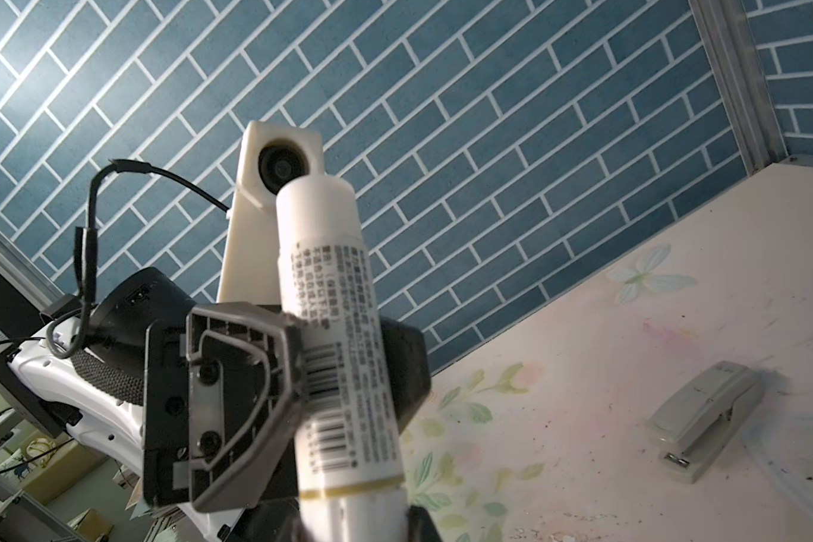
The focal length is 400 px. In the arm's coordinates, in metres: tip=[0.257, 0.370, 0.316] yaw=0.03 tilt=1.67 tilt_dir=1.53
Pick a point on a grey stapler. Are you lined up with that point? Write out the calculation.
Grey stapler: at (706, 420)
Spot straight below the gripper: (348, 530)
Error right in the image ≈ 0.170 m
Error up in the image ≈ 0.199 m
Image right, in the arm's axes = (cos(yaw), sin(yaw)) = (cos(0.03), sin(0.03)) = (1.000, 0.030)
Image up, in the arm's axes = (-sin(yaw), cos(yaw)) = (-0.030, 1.000)
Move = error right · image right + error up · image up = 0.170 · (1.000, 0.030) + 0.199 · (-0.030, 1.000) = (0.164, 0.204) m
Goal = tip + move = (0.257, 0.370) + (0.164, 0.204) = (0.421, 0.574) m
Distance to move = √(0.164² + 0.204²) = 0.262 m
Lined up (within 0.02 m)? 0.262 ≥ 0.02, so no
